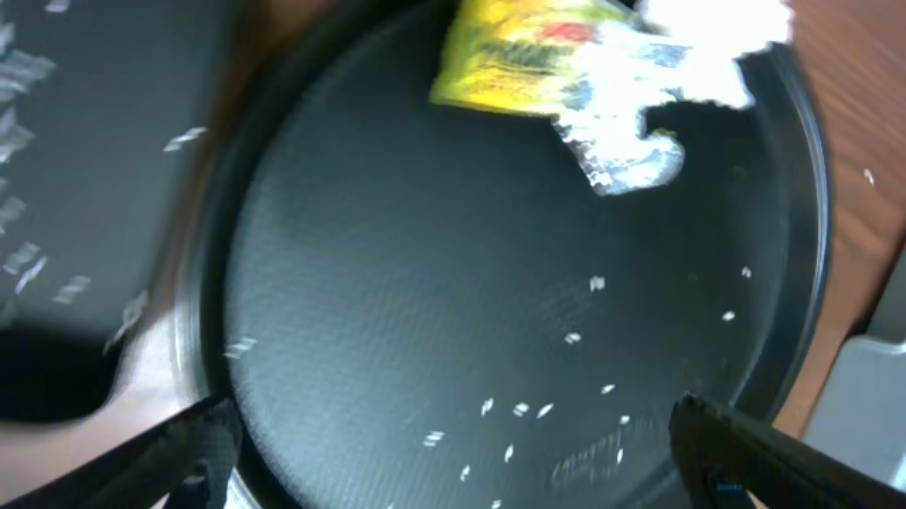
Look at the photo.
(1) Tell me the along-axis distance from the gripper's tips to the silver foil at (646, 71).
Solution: ~6.4 inches
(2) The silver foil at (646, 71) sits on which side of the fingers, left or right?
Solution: Right
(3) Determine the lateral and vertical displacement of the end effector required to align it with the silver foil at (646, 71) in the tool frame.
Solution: Right by 3.6 inches; up by 2.2 inches
